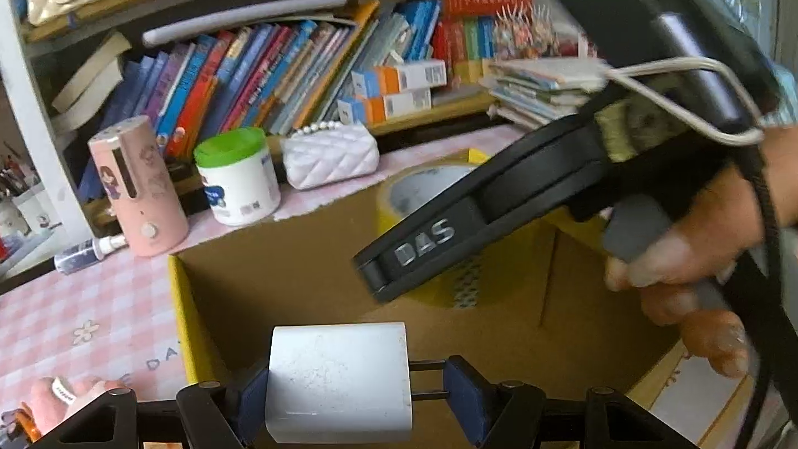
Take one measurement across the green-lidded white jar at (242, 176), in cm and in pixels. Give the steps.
Real size ≈ 9.0 cm
Edge pixels: (204, 188), (274, 167)
Size in the image = sqrt((274 - 204)^2 + (188 - 167)^2) = 73 px
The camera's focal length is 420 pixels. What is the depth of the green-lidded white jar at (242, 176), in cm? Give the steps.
Distance from the camera = focal length * real size / size in the image = 420 * 9.0 / 73 = 51.8 cm
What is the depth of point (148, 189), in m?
0.447
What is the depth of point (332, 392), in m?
0.129
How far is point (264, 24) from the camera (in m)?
0.546
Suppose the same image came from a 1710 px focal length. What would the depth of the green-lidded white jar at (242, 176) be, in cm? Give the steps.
Distance from the camera = focal length * real size / size in the image = 1710 * 9.0 / 73 = 210.8 cm
